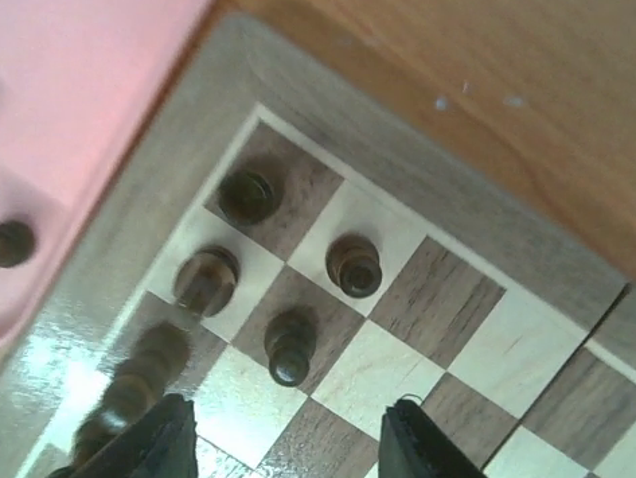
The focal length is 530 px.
> In the actual world, the surface at column 460, row 125 is how far from the surface at column 287, row 138? Tell me briefly.
roughly 63 millimetres
> How much distance separates the camera from the board at column 180, row 120? Answer in a sentence.
The depth is 151 millimetres.
> How far is the surface at column 623, row 341 located from the board at column 180, row 120? Tell me briefly.
Approximately 148 millimetres.
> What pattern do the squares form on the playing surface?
A light and dark checkered pattern
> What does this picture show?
A robot's or hand-held gripper is above a wooden chessboard with several dark pieces near its corner, beside a pink surface or tray on a wooden table.
